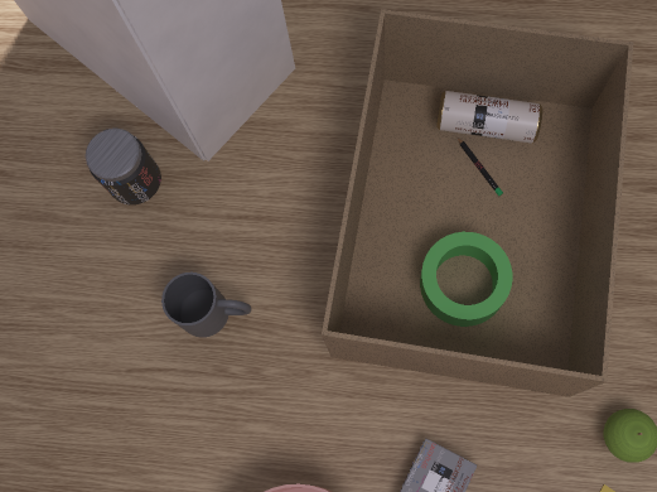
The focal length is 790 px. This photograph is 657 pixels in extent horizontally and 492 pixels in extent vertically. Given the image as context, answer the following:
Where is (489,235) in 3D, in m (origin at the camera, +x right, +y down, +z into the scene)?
(0.212, -0.014, 1.030)

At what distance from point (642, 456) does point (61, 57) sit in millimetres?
941

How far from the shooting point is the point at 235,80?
995mm

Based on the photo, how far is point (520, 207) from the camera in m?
1.04

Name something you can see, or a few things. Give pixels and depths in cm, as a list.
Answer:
- box [436,483]: 92.5 cm
- mug [196,303]: 102.9 cm

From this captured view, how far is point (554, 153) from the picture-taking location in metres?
1.05

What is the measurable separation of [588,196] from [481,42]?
0.24 metres

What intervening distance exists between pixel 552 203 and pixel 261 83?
42.2 cm

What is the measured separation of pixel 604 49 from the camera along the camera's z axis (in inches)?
36.52

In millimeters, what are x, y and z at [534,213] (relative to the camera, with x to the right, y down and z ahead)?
(272, -43, 1034)

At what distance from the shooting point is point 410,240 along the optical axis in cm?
103.5

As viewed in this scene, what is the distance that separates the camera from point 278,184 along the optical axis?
1071 millimetres

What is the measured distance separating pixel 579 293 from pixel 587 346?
0.10 meters

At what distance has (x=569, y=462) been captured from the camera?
0.95m

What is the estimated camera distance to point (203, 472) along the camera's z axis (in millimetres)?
974
